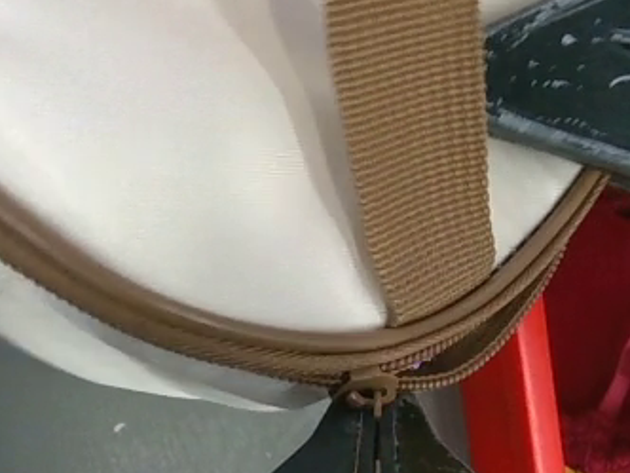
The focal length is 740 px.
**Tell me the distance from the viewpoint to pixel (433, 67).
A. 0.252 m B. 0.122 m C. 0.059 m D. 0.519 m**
B

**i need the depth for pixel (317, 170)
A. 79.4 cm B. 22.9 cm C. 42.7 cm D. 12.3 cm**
D

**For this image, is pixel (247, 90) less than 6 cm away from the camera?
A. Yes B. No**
B

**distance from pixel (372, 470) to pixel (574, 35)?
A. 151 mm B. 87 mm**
B

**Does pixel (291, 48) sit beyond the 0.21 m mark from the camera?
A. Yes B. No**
B

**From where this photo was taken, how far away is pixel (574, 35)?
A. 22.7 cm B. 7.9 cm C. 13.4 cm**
C

